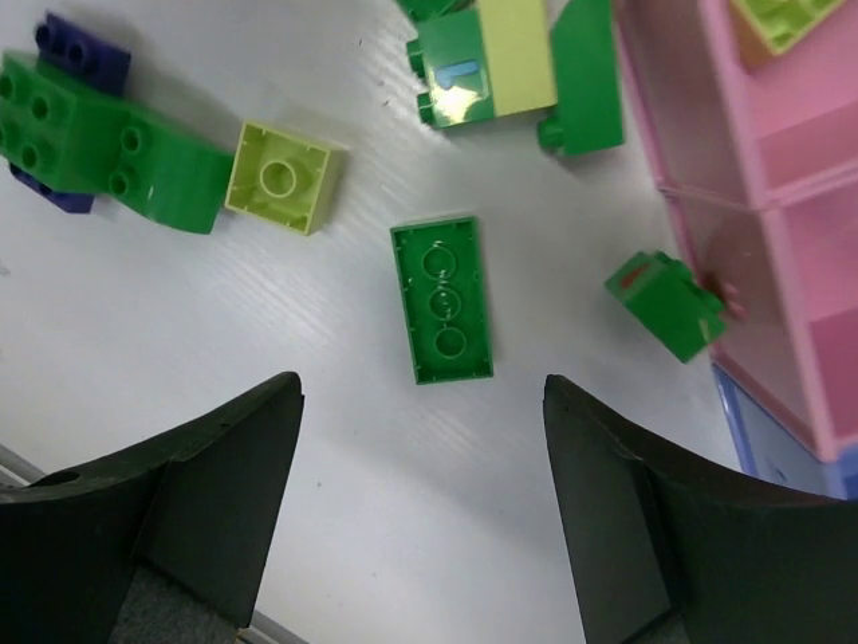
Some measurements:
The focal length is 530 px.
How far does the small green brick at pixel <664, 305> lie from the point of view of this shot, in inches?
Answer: 7.0 inches, roughly.
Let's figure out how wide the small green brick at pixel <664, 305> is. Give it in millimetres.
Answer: Something like 23 millimetres.
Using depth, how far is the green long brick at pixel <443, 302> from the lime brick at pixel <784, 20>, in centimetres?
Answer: The distance is about 14.2 centimetres.
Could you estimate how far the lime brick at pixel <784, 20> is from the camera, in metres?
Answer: I'd say 0.159 metres.
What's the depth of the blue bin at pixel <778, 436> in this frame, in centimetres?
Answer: Approximately 17.0 centimetres.
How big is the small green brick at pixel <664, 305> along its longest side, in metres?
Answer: I'd say 0.041 metres.
